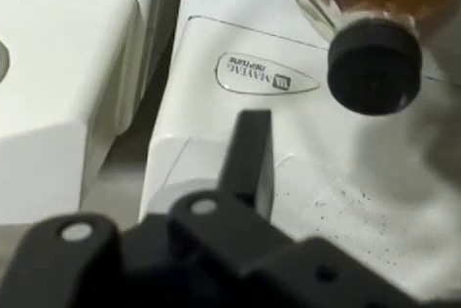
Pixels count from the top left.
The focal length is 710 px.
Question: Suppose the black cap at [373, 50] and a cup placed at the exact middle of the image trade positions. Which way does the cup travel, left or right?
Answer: right

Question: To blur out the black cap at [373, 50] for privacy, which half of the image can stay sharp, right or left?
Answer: left

